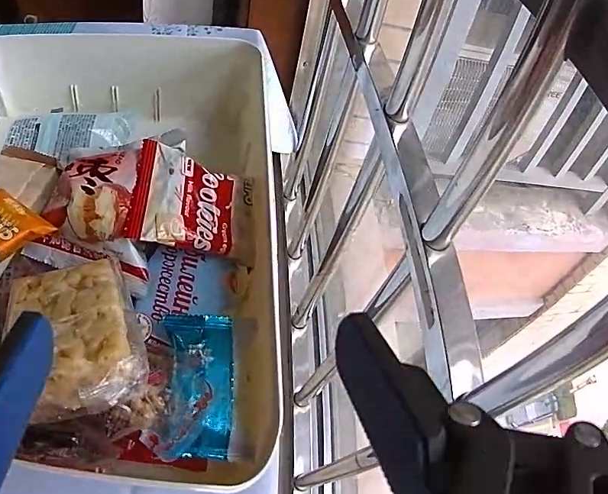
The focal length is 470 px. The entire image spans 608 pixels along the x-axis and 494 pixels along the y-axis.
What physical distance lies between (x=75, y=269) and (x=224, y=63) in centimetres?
21.6

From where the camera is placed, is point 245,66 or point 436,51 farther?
point 245,66

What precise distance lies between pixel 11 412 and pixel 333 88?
0.61 meters

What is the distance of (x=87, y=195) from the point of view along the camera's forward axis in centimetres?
25.1

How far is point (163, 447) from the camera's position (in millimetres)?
194

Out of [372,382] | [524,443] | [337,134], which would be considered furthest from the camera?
[337,134]

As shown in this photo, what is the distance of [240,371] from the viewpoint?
237mm

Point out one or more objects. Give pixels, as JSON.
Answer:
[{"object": "window bars", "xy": [535, 49]}]

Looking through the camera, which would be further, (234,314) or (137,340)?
(234,314)

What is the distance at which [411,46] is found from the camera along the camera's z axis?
1.028 feet

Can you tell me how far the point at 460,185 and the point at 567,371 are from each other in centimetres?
12.9

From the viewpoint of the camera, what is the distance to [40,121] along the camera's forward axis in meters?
0.32

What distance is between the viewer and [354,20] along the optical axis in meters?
0.44

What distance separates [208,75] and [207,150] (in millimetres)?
63

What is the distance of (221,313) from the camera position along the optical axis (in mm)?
269

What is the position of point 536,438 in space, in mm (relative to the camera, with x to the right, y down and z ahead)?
(48, 38, 79)

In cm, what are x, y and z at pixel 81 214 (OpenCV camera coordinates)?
(-12.9, -1.7, 24.9)

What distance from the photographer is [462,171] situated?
25.8cm
